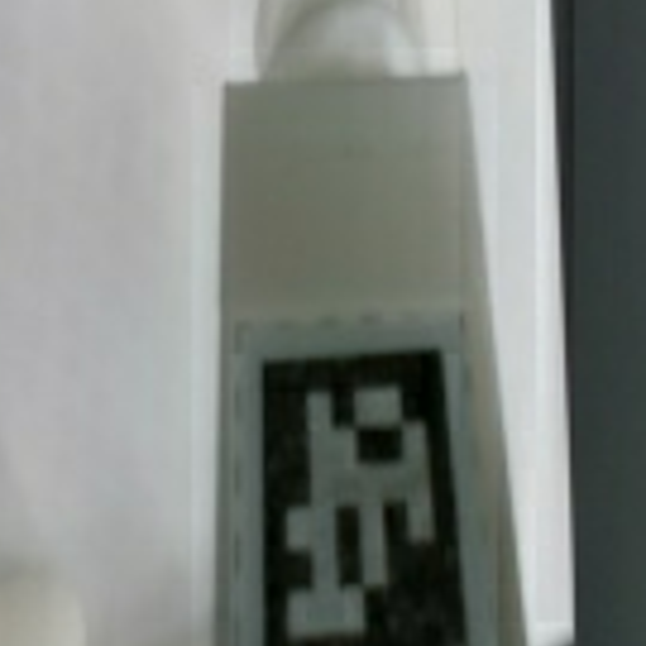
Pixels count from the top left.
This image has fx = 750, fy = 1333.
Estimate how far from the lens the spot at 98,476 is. 0.219 meters.
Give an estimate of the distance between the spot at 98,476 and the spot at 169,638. 0.042 meters.
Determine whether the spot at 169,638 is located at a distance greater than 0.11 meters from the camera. Yep.
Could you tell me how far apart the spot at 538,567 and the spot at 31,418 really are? 0.147 meters.
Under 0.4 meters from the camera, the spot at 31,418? Yep.
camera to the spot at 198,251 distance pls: 0.202 meters.
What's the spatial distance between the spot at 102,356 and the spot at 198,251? 0.032 meters.
